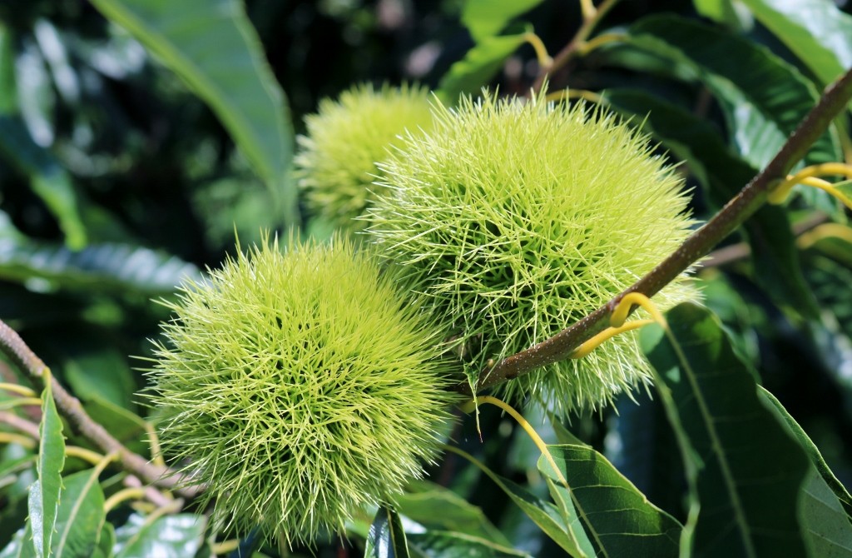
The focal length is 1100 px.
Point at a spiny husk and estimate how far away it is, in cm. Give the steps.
Location: (532, 232)
Edges: (409, 135), (649, 376)
Span in pixels = sqrt((649 - 409)^2 + (376 - 135)^2) = 340 px
Real span: about 6.4 cm
Depth = focal length * real span / span in pixels = 1100 * 6.4 / 340 = 20.7 cm
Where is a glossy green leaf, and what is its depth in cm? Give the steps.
Location: (724, 188)
Edges: (631, 90), (816, 313)
Span in pixels = sqrt((816 - 631)^2 + (313 - 90)^2) = 290 px
Real span: about 7.2 cm
Depth = focal length * real span / span in pixels = 1100 * 7.2 / 290 = 27.3 cm
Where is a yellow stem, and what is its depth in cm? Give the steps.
Location: (527, 430)
Edges: (489, 395), (570, 489)
Span in pixels = sqrt((570 - 489)^2 + (489 - 395)^2) = 124 px
Real span: about 2.4 cm
Depth = focal length * real span / span in pixels = 1100 * 2.4 / 124 = 21.3 cm
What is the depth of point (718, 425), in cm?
17.8
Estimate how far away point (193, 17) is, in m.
0.266
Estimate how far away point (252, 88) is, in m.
0.272
